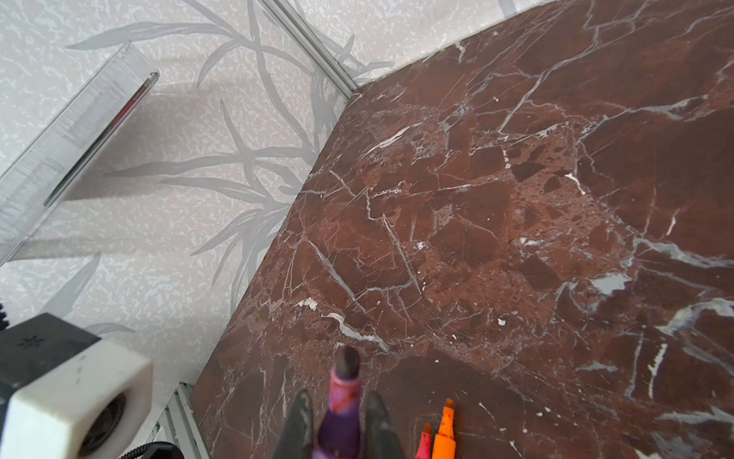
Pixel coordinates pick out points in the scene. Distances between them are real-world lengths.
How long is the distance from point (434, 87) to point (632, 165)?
0.323m

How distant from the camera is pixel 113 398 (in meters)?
0.088

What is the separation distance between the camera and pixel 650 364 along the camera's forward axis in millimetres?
215

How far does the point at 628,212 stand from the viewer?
26.5 cm

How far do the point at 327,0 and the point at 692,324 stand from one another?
0.698 m

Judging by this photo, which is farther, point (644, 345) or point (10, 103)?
point (10, 103)

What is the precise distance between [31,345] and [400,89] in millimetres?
616

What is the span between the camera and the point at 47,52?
449mm

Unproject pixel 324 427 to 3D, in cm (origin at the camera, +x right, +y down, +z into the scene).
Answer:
(-1.0, 4.3, 7.4)

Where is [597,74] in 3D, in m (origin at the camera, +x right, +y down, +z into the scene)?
(0.227, -0.145, 0.345)

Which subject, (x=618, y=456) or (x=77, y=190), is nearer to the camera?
(x=618, y=456)

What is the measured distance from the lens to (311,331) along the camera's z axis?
43.0 centimetres

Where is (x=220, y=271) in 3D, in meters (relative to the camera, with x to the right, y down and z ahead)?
(-0.309, 0.082, 0.646)

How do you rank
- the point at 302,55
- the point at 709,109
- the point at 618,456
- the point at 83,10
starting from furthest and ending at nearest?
the point at 302,55, the point at 83,10, the point at 709,109, the point at 618,456

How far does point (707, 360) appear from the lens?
0.202m

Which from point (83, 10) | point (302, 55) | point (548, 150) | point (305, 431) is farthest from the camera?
point (302, 55)

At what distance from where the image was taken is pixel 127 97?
17.23 inches

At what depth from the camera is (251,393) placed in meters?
0.447

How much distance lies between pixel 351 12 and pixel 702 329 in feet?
2.189

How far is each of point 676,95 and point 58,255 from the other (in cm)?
79.0

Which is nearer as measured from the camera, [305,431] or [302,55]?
[305,431]

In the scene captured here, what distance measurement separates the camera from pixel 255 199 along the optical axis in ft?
2.246

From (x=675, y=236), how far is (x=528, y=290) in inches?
3.74
